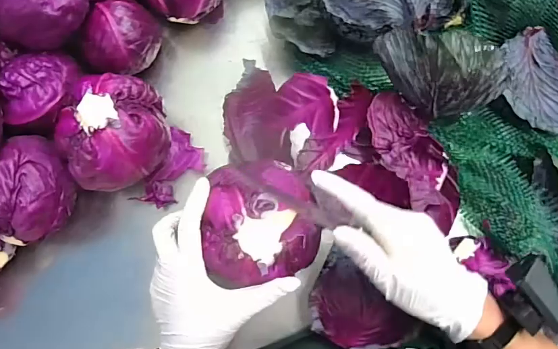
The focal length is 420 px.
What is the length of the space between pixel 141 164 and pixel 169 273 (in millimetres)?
121

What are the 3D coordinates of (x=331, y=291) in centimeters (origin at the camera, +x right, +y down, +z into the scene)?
(5.4, 11.9, 40.7)

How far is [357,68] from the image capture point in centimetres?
46.5

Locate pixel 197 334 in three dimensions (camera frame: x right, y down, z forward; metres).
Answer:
(-0.068, 0.133, 0.324)

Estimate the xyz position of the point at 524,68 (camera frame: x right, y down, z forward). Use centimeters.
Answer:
(30.1, -13.6, 43.3)

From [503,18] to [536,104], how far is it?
0.112m

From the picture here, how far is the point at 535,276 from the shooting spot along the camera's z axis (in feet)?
0.887

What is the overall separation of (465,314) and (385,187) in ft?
0.504

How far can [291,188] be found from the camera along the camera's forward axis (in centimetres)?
34.3

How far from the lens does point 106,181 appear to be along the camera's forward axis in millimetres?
385

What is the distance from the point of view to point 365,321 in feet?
1.257

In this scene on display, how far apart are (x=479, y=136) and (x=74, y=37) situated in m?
0.459

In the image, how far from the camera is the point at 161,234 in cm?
34.8

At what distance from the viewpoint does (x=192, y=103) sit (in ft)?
1.530

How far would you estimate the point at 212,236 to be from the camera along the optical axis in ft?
1.098

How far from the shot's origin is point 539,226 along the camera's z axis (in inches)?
14.55
